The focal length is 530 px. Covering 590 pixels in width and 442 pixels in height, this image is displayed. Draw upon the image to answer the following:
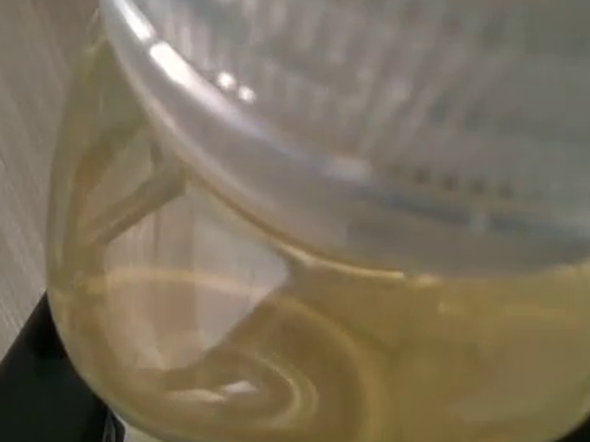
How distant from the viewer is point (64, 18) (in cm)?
39.4

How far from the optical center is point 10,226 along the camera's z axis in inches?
12.96

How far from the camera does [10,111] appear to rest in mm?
348

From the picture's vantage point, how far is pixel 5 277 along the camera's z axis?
1.048 feet

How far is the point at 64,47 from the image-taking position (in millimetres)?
388
